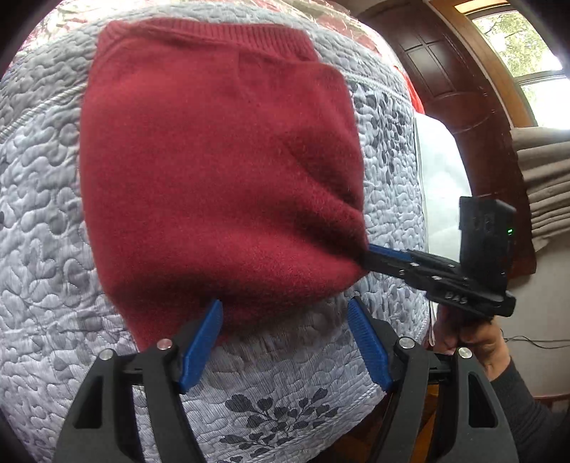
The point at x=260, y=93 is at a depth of 14.3 cm.
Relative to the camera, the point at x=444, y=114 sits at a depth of 74.3 cm.
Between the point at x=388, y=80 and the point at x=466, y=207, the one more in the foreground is the point at x=466, y=207.
